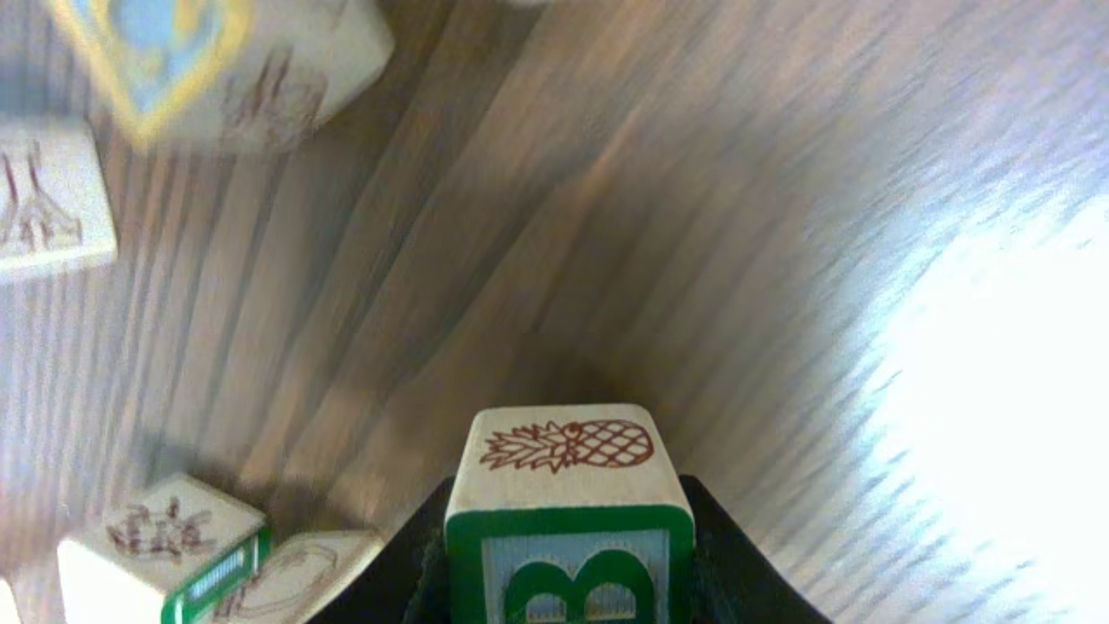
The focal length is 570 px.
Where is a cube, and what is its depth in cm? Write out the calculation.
Pixel: (567, 531)
Opposite edges: (447, 513), (690, 513)
Size in the image = 690 - 447 = 243 px
Physical size ~ 3.1 cm
Depth = focal length * physical size / size in the image = 570 * 3.1 / 243 = 7.3 cm
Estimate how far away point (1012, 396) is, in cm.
8.2
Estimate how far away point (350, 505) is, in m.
0.133
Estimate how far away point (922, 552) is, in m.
0.092
